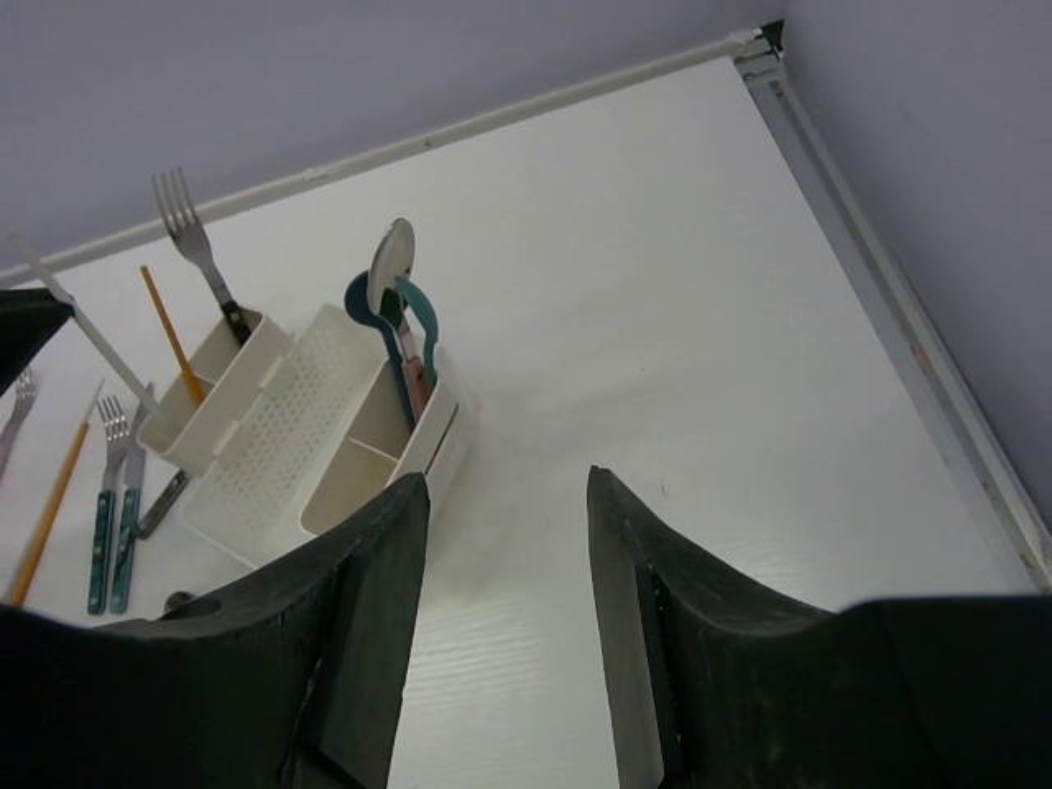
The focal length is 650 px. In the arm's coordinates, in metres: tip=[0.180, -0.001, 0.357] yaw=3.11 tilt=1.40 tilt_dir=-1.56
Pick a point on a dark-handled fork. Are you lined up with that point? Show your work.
Dark-handled fork: at (176, 209)
Where the gripper would land if lowered straight down: (648, 672)
Offset right in the picture ≈ -0.283 m
Offset up in the picture ≈ 0.287 m
Picture right, in the arm's axes = (cos(yaw), sin(yaw)) = (cos(3.11), sin(3.11)) = (-1.000, 0.032)
Picture up, in the arm's axes = (-sin(yaw), cos(yaw)) = (-0.032, -1.000)
Move = offset right * picture right + offset up * picture up = -0.283 * (-1.000, 0.032) + 0.287 * (-0.032, -1.000) = (0.274, -0.296) m
New position = tip + move = (0.180, -0.001) + (0.274, -0.296) = (0.454, -0.297) m
Distance to move = sqrt(0.274^2 + (-0.296)^2) = 0.403 m
Lined up (within 0.02 m)? 0.403 >= 0.02, so no
